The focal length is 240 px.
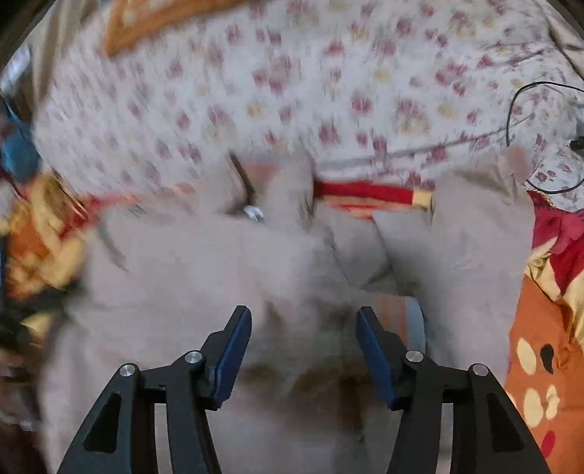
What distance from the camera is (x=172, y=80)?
11.57 inches

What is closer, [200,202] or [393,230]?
[393,230]

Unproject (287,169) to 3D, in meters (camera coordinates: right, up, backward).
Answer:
(-0.005, 0.069, -0.235)

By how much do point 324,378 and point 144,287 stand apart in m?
0.187

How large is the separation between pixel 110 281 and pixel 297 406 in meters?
0.234

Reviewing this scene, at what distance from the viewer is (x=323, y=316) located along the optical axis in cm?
16.5

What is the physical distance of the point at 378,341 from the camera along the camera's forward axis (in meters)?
0.085

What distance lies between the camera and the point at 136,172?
0.351 m

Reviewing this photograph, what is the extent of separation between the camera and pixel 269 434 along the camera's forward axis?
0.366 feet

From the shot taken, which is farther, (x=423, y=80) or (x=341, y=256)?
(x=423, y=80)

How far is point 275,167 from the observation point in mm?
274

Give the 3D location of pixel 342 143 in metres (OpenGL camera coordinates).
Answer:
(0.062, 0.118, -0.278)

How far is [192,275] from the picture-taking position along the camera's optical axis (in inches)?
8.15

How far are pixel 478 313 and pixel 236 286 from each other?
0.638ft

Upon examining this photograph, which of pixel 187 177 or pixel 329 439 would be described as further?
pixel 187 177

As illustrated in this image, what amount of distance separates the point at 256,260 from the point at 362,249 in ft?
0.303

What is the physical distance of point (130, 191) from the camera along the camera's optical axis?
14.63 inches
